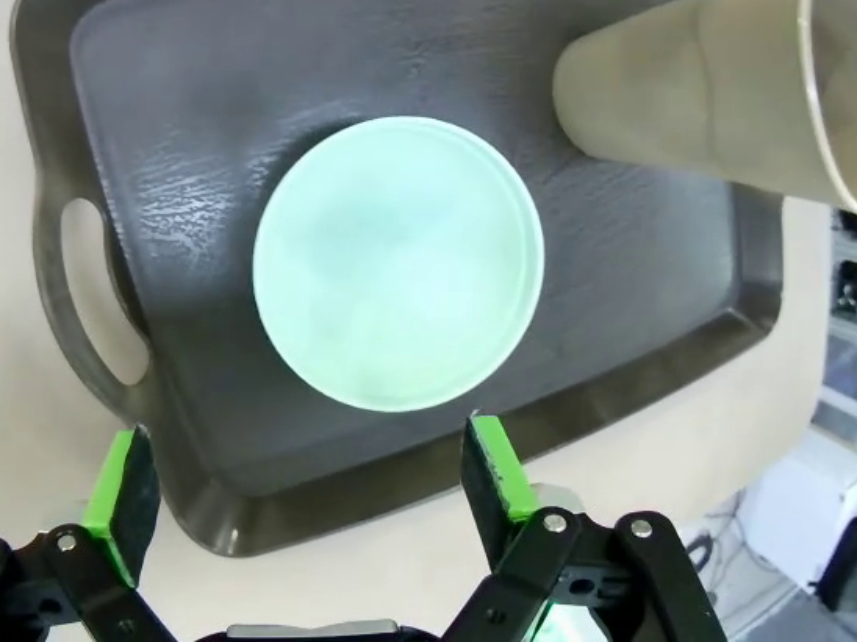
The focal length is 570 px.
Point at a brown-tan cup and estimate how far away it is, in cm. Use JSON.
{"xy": [702, 89], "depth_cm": 15.5}
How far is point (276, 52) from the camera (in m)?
0.234
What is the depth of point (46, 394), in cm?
24.9
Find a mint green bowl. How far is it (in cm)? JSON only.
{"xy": [399, 260], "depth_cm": 21.8}
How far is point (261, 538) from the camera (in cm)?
26.1
